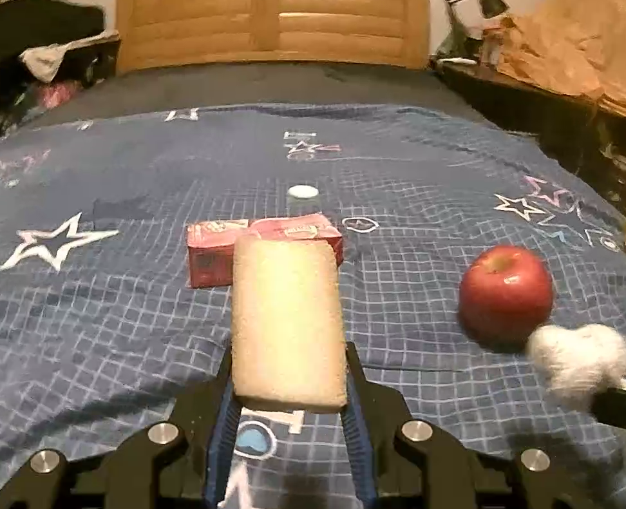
3D dist pixel column 273, row 470 to pixel column 209, row 273 = 17.5 cm.
pale yellow sponge position in the image = column 286, row 315
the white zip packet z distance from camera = No white zip packet in view.
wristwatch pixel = No wristwatch in view.
pixel column 198, row 397 camera depth = 9.3 cm.
red apple position in the image = column 505, row 292
pixel column 39, row 116 distance from the red carton at column 211, row 254 = 123.5 cm.
